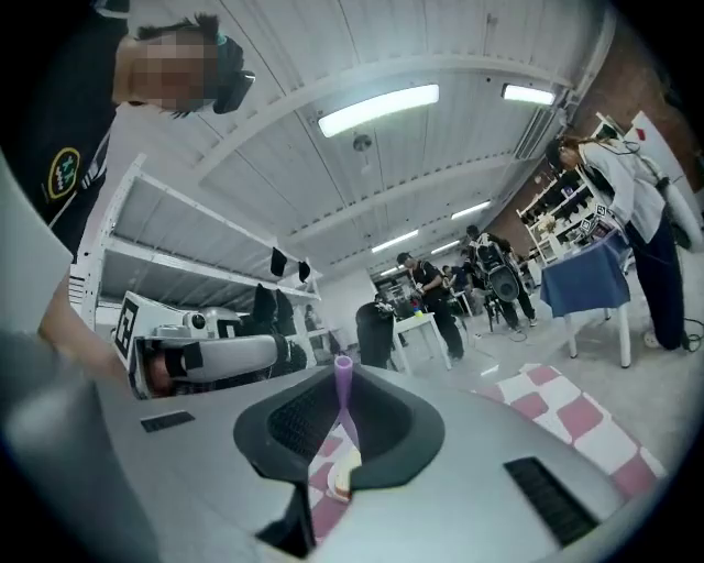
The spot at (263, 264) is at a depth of 1.66 metres.
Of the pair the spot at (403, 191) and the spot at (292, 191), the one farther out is the spot at (403, 191).
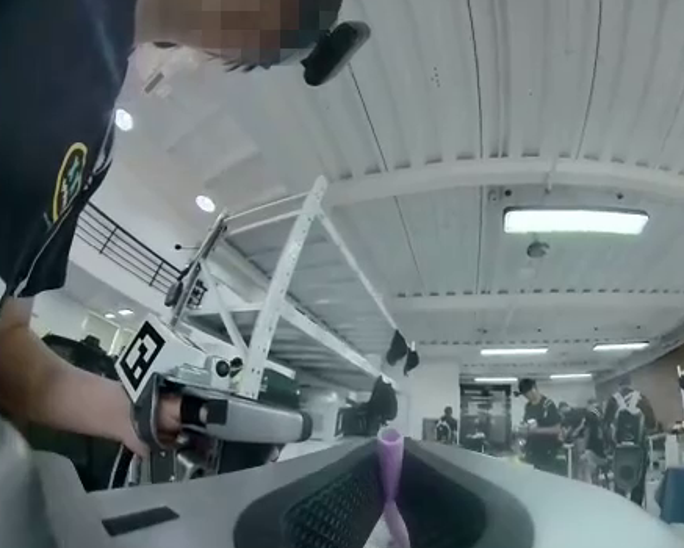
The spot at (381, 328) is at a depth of 1.79 metres.
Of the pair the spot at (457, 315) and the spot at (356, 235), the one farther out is the spot at (457, 315).
